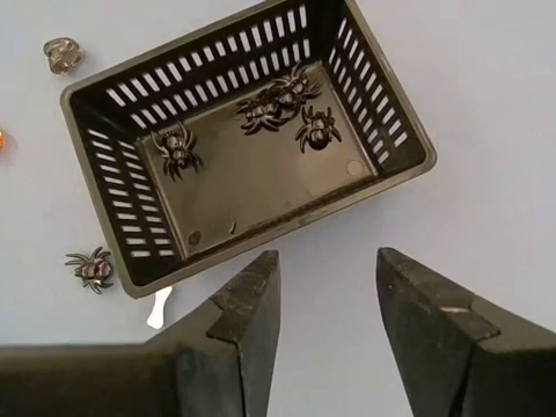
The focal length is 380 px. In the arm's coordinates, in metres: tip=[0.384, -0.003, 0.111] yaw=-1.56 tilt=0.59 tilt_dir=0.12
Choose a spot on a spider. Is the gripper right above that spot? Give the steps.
Spider: at (316, 133)
Spot straight below the gripper: (323, 285)
Offset right in the image ≈ -0.002 m
Offset up in the image ≈ 0.089 m
Image right, in the arm's axes = (cos(yaw), sin(yaw)) = (cos(-1.56), sin(-1.56)) = (0.011, -1.000)
Image up, in the arm's axes = (-sin(yaw), cos(yaw)) = (1.000, 0.011)
Move = offset right · image right + offset up · image up = -0.002 · (0.011, -1.000) + 0.089 · (1.000, 0.011) = (0.089, 0.003) m
Target = tip + move = (0.384, -0.003) + (0.089, 0.003) = (0.473, 0.000) m
Length of the move = √(0.089² + 0.003²) = 0.089 m
Lined up (within 0.02 m)? 0.089 ≥ 0.02, so no
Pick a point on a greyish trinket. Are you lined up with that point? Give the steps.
Greyish trinket: at (64, 52)
Spot straight below the gripper: (323, 285)
Offset right in the image ≈ -0.162 m
Offset up in the image ≈ 0.146 m
Image right, in the arm's axes = (cos(yaw), sin(yaw)) = (cos(-1.56), sin(-1.56)) = (0.011, -1.000)
Image up, in the arm's axes = (-sin(yaw), cos(yaw)) = (1.000, 0.011)
Move = offset right · image right + offset up · image up = -0.162 · (0.011, -1.000) + 0.146 · (1.000, 0.011) = (0.144, 0.164) m
Target = tip + move = (0.384, -0.003) + (0.144, 0.164) = (0.528, 0.161) m
Length of the move = √(0.144² + 0.164²) = 0.218 m
Lined up (within 0.02 m)? 0.218 ≥ 0.02, so no
